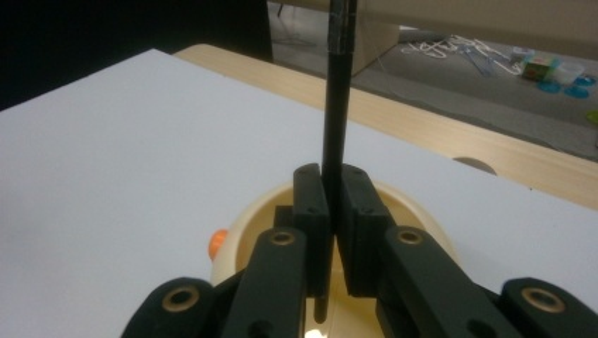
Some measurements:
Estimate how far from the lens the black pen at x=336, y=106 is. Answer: 85 millimetres.
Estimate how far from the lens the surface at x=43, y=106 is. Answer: 417 millimetres.
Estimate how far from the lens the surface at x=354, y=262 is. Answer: 78 millimetres.
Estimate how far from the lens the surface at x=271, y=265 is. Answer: 62 millimetres.
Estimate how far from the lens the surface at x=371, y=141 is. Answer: 320 millimetres.
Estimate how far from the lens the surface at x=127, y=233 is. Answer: 256 millimetres.
